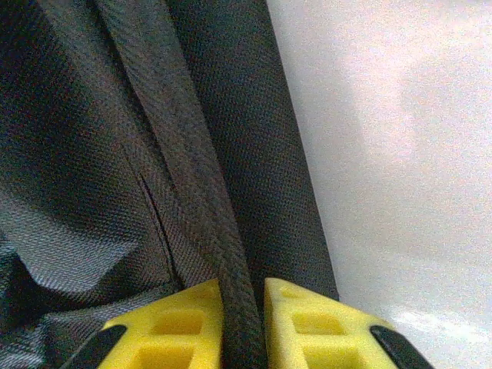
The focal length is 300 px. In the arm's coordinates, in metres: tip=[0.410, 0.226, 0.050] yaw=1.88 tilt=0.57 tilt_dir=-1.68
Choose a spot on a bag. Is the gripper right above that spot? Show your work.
Bag: pixel (154, 180)
Where the gripper would land: (254, 287)
Error right in the image: about -0.029 m
Error up in the image: about 0.033 m
Image right, in the arm's axes = (cos(yaw), sin(yaw)) = (cos(1.88), sin(1.88)) = (-0.304, 0.953)
Image up, in the arm's axes = (-sin(yaw), cos(yaw)) = (-0.953, -0.304)
Move = error right * image right + error up * image up = -0.029 * (-0.304, 0.953) + 0.033 * (-0.953, -0.304) = (-0.023, -0.038) m
Target = tip + move = (0.410, 0.226) + (-0.023, -0.038) = (0.387, 0.188) m
Distance to move = sqrt((-0.023)^2 + (-0.038)^2) = 0.044 m
Lined up (within 0.02 m)? 0.044 >= 0.02, so no
